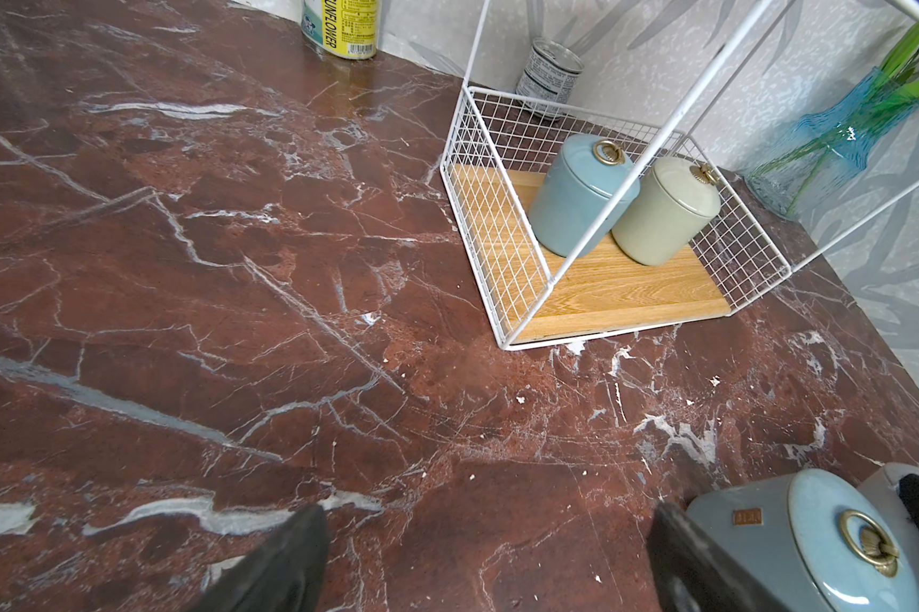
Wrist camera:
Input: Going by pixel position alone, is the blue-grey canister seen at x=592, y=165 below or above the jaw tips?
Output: Above
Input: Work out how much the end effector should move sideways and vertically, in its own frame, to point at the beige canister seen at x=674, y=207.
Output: Right: 0.169 metres, then up: 0.025 metres
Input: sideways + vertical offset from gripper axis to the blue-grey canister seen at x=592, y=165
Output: Right: 0.083 metres, then up: 0.061 metres
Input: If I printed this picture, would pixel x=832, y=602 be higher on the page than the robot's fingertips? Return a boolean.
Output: False
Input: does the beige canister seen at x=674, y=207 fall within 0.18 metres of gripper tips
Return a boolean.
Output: False
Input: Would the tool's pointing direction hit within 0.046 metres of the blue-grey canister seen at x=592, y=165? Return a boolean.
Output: False
